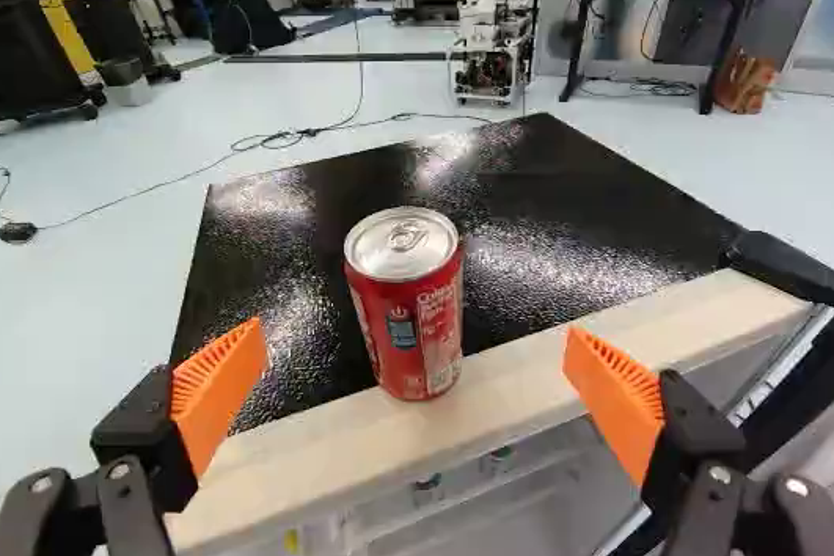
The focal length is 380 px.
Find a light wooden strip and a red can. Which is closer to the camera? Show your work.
Light wooden strip: at (289, 470), depth ≈ 20.0 cm
Red can: at (401, 250), depth ≈ 17.1 cm
Depths: 17.1 < 20.0
Closer: red can
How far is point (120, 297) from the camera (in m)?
1.46
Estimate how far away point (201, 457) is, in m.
0.13
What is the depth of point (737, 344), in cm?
24.7
